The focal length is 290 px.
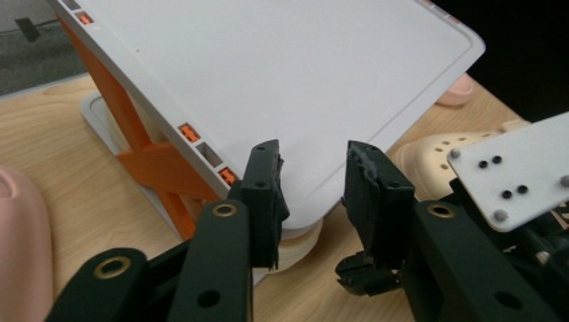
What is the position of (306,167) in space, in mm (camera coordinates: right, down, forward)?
(10, 3, 127)

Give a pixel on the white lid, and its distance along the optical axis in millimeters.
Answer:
(282, 81), 153 millimeters

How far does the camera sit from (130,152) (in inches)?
8.64

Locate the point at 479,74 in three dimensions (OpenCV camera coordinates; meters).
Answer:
(0.479, -0.213, 0.709)

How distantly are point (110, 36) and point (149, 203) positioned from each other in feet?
0.562

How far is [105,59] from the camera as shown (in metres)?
0.136

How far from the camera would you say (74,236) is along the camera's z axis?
24.2cm

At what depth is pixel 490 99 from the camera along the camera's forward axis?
508 millimetres

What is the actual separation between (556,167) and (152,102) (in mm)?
197

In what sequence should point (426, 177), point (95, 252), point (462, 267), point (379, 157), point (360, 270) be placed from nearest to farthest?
1. point (462, 267)
2. point (379, 157)
3. point (360, 270)
4. point (95, 252)
5. point (426, 177)

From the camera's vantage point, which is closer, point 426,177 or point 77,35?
point 77,35

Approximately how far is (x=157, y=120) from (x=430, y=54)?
0.599 ft

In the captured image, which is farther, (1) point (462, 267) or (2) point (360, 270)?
(2) point (360, 270)

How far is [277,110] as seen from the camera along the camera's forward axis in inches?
5.56

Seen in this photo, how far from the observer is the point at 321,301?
0.263 metres

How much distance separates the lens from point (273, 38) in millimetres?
171

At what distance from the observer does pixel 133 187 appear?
27.5 cm

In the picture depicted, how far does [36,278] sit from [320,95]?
0.792 ft
